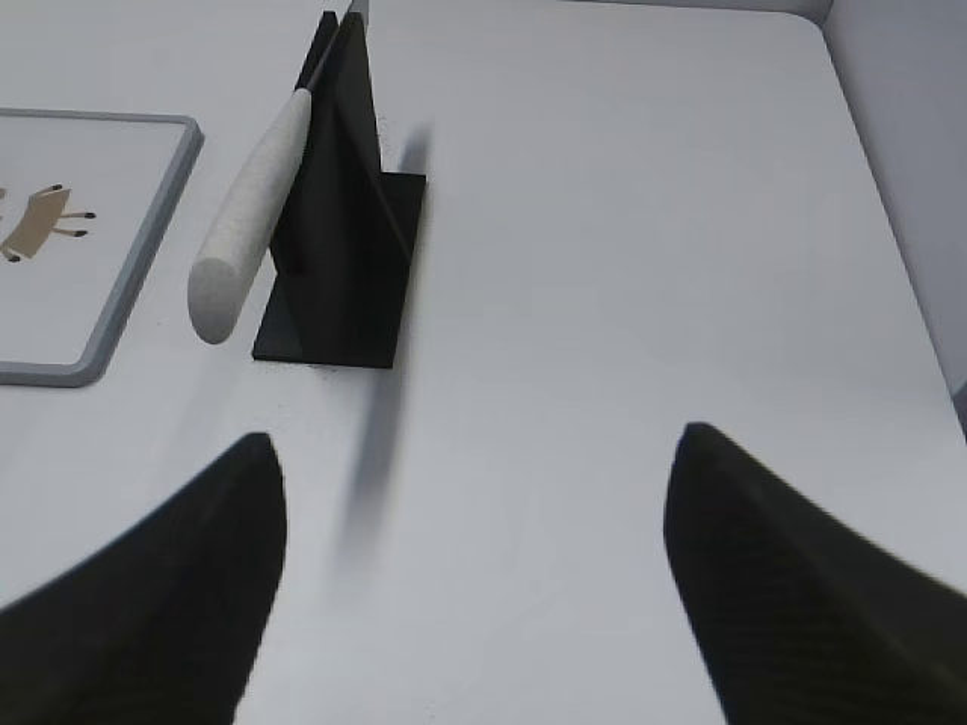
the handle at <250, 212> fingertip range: 20 centimeters
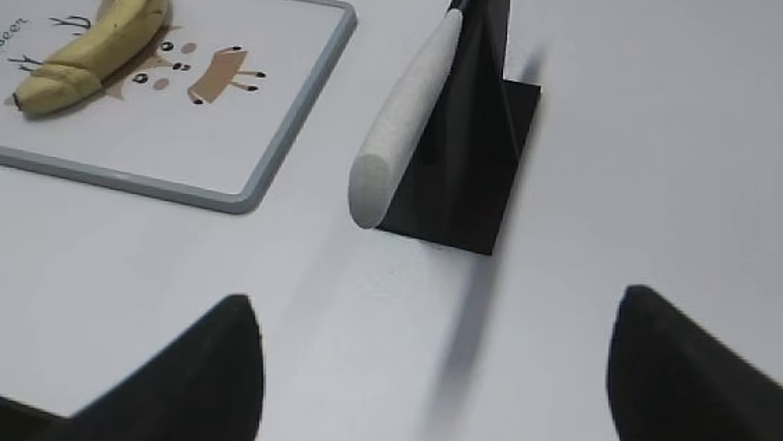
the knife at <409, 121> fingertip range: 18 centimeters
